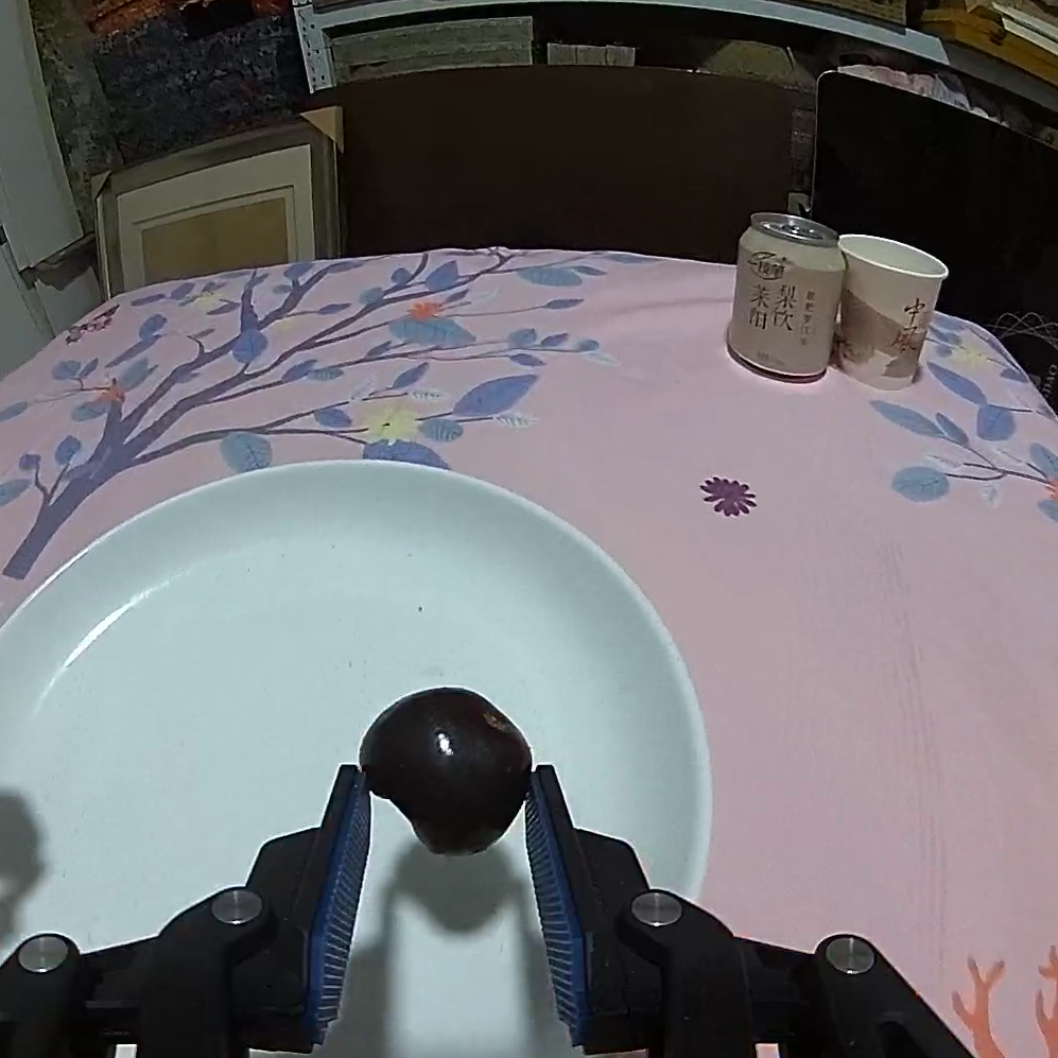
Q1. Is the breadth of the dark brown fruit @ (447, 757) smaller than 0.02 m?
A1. No.

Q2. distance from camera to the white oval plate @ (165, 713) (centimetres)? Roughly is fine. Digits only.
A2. 22

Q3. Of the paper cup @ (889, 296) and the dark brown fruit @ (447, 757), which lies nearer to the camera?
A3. dark brown fruit

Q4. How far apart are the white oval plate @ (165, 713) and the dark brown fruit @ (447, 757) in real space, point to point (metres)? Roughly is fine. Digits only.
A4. 0.15

